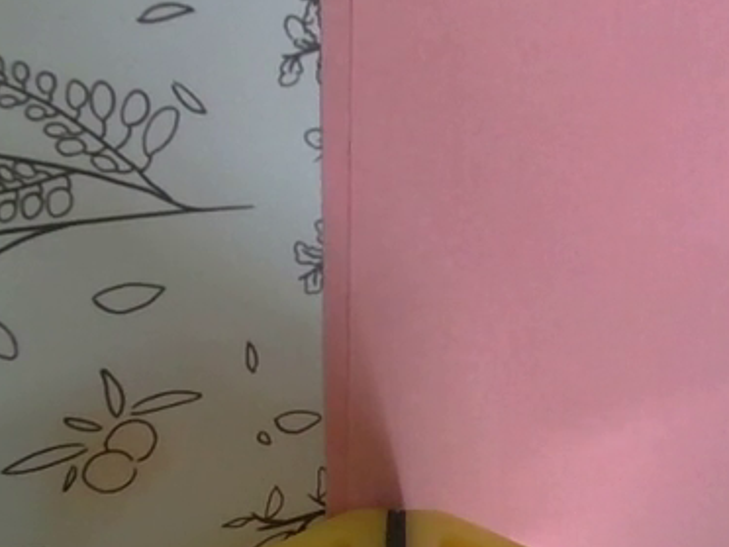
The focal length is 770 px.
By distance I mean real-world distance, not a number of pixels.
The estimated distance from the point at (477, 493) to the point at (8, 177) is 6.6 centimeters.
Relative to the camera, the point at (677, 187) sits at a depth of 9.8 centimeters.
From the viewpoint of this photo, the point at (53, 251) is 7.3 centimeters away.
A straight line from the point at (53, 251) to the point at (677, 187) would be 7.5 centimeters long.
The point at (243, 316) has a depth from the camera of 8.1 centimeters.
